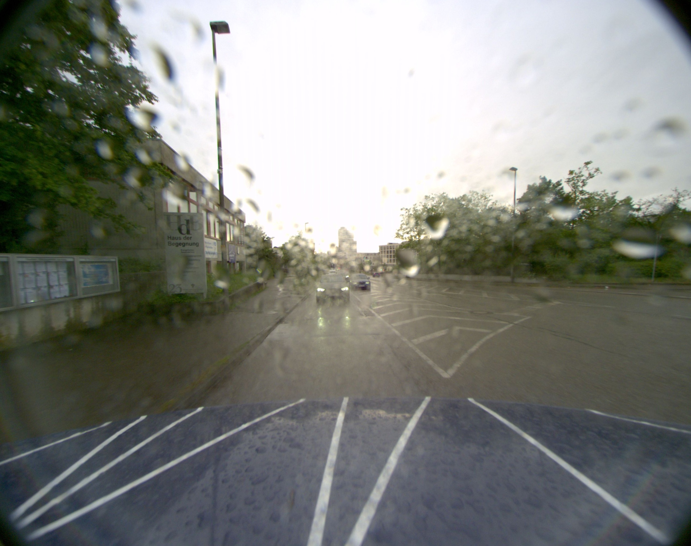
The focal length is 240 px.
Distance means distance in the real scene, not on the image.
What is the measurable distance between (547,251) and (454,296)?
14.2 meters

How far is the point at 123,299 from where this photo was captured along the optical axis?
25.4 ft

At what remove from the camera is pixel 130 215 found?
9778 millimetres

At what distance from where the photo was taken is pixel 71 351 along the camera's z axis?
5.02m

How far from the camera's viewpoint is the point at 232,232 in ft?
69.1

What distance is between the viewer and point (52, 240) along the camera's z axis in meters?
8.26

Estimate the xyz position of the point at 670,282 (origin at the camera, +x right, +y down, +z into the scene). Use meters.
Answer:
(20.56, 0.41, 15.41)

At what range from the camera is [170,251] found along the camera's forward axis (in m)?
8.86

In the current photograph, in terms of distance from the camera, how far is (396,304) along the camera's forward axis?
12.0m

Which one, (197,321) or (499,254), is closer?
(197,321)

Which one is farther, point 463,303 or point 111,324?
point 463,303

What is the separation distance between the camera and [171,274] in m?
8.92

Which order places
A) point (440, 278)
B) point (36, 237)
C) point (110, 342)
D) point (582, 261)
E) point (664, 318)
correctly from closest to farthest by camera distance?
point (110, 342) → point (664, 318) → point (36, 237) → point (582, 261) → point (440, 278)

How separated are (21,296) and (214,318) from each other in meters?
4.34

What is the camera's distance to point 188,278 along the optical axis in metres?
9.06

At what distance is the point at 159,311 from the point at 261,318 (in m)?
3.43

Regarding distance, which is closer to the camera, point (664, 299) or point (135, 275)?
point (135, 275)

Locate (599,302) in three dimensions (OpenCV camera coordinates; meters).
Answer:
(10.34, 1.11, 9.94)

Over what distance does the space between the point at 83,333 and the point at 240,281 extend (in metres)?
9.39

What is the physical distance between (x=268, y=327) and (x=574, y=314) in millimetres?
9924

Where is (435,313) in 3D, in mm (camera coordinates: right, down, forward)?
(3329, 1416, 9107)

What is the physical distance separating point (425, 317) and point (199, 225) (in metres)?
8.86

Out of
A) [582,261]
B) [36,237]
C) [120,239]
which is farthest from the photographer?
[582,261]
